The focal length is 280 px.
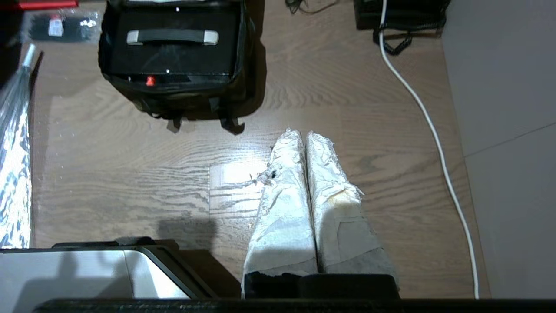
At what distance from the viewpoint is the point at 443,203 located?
651 millimetres

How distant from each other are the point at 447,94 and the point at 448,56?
0.321 ft

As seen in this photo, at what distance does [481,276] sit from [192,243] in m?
0.664

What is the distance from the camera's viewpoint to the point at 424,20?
2.296ft

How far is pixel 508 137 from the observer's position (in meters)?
0.527

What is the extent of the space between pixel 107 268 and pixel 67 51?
2.293 ft

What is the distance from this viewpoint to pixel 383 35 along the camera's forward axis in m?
0.735

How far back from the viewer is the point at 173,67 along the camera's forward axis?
590mm

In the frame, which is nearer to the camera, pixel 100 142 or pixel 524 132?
pixel 524 132

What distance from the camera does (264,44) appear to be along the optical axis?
76.0 cm

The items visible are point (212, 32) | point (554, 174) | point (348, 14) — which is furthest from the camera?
point (348, 14)

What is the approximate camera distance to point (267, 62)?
0.748 meters

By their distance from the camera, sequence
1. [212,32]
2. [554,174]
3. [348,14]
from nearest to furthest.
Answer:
[554,174], [212,32], [348,14]

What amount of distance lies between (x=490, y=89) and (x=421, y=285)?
44.5 cm

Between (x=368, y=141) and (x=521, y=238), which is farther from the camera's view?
(x=368, y=141)

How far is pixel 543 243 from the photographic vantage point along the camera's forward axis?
18.62 inches

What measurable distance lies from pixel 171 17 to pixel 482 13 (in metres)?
0.661

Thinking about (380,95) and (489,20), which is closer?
(489,20)

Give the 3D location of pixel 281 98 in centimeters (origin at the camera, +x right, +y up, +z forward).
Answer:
(0.8, 15.7, 72.4)

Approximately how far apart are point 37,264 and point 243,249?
37.0 centimetres

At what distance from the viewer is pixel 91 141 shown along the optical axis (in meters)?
0.725

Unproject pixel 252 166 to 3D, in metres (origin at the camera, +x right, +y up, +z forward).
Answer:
(-0.064, -0.018, 0.690)

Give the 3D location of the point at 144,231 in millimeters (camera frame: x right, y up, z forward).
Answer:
(-323, -173, 671)
